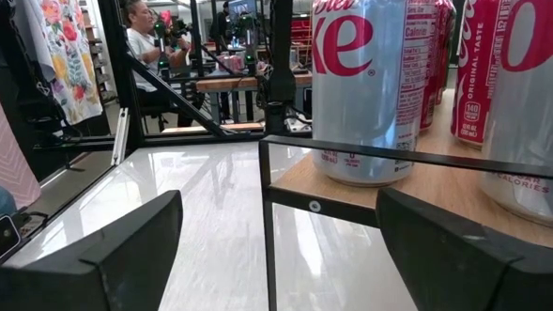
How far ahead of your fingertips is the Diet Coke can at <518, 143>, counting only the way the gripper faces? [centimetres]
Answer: Looks like 4 centimetres.
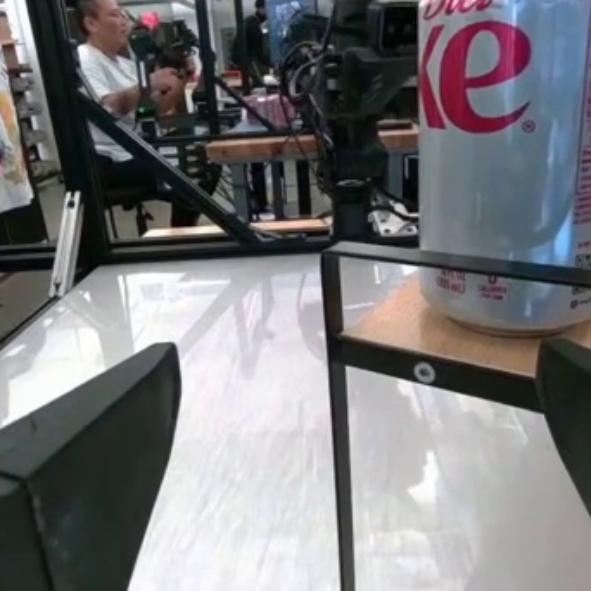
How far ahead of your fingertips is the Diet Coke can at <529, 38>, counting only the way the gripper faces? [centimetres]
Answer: Looks like 7 centimetres.
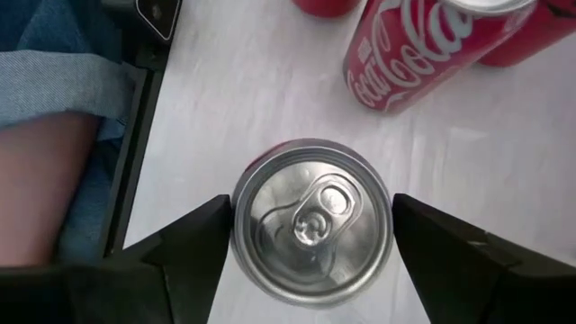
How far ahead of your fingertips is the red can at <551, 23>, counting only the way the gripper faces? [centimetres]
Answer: Looks like 10 centimetres.
